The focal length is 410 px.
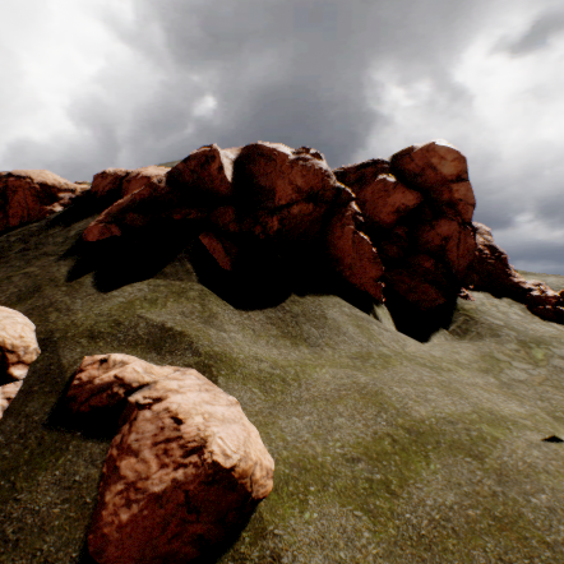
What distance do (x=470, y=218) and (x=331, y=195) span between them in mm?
11244

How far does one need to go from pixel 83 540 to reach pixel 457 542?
18.7ft

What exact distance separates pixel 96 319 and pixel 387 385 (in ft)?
24.7

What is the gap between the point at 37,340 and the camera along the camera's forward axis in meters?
9.70

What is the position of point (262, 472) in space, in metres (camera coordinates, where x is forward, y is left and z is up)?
(6.19, 0.32, -2.96)

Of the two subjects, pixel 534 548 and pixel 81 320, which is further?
pixel 81 320

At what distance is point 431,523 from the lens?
6.63 meters

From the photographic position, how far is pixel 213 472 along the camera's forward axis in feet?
18.9

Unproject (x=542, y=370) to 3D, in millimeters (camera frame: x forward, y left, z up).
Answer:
(15531, -9573, -3301)

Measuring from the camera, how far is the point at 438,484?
24.3 feet

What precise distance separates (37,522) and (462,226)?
22777 mm

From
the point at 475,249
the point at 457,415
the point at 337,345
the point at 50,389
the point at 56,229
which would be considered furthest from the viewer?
the point at 475,249

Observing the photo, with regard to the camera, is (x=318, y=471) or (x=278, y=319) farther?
(x=278, y=319)

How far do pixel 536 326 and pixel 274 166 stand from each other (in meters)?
14.3

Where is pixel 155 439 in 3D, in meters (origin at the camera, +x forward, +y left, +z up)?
(6.51, 2.11, -2.60)

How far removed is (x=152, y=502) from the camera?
5589 millimetres

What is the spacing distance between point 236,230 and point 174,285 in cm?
349

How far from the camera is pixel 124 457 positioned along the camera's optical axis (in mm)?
6430

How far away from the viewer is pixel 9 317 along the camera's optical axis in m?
9.85

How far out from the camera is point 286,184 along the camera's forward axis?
15153 millimetres

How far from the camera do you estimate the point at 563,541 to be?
268 inches

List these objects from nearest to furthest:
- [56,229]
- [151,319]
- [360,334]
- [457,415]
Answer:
[457,415] < [151,319] < [360,334] < [56,229]

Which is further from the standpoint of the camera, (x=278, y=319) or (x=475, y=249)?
(x=475, y=249)
